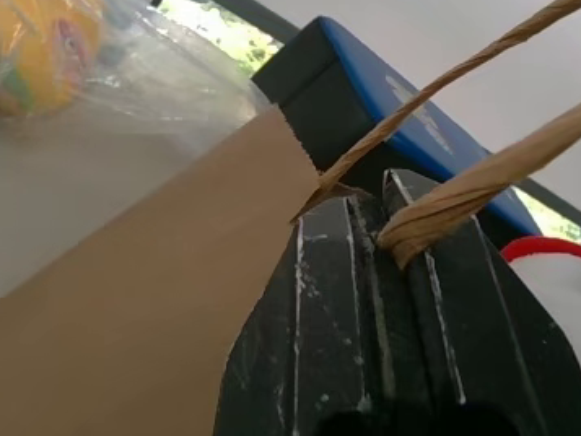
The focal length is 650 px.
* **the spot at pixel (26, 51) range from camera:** 38.5 cm.
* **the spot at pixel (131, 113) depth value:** 46.3 cm.
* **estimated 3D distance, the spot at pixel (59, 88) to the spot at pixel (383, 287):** 37.7 cm.
